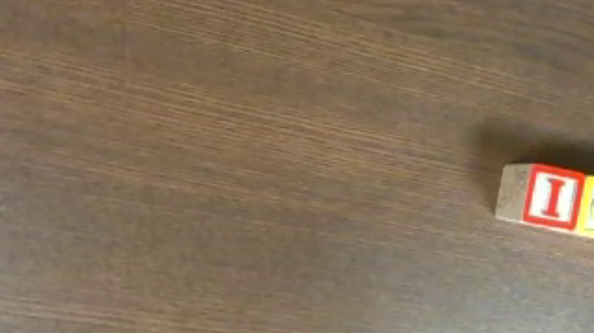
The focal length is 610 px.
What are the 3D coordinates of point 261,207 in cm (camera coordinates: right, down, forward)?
(-1.7, 2.1, 30.2)

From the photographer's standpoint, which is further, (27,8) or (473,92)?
(473,92)

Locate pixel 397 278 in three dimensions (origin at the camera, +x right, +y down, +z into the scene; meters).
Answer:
(0.053, 0.058, 0.310)

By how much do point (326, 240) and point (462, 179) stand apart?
7.9cm

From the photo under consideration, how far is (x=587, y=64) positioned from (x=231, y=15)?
0.629 feet

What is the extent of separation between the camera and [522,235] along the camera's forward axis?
0.318 m

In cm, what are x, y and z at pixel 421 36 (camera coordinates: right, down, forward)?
(6.5, -6.7, 31.3)

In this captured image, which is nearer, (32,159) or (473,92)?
(32,159)

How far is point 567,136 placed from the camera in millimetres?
322

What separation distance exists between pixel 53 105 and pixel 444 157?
0.632ft

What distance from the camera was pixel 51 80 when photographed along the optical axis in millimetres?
292

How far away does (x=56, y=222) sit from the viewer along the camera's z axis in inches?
11.44

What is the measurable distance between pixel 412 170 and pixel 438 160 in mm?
15

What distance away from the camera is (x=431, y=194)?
31.2cm

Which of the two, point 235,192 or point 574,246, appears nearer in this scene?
point 235,192

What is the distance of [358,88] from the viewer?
309mm

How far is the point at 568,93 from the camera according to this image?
12.69 inches

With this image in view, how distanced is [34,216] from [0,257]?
0.024 meters

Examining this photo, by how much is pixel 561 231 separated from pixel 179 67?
218 mm

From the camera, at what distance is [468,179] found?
1.033 feet

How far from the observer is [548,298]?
0.320 metres
